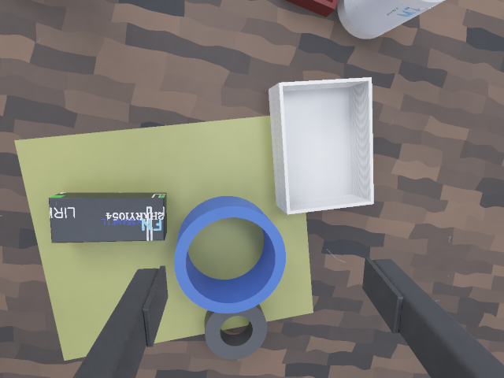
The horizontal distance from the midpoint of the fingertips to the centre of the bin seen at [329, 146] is 9.9 cm.
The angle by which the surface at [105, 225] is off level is 0 degrees.
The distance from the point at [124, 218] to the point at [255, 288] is 13.0 cm.
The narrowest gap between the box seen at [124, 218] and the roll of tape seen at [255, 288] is 1.1 cm.
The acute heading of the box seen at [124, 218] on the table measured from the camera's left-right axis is 2 degrees.
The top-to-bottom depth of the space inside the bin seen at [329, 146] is 3.7 cm.
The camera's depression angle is 77 degrees.
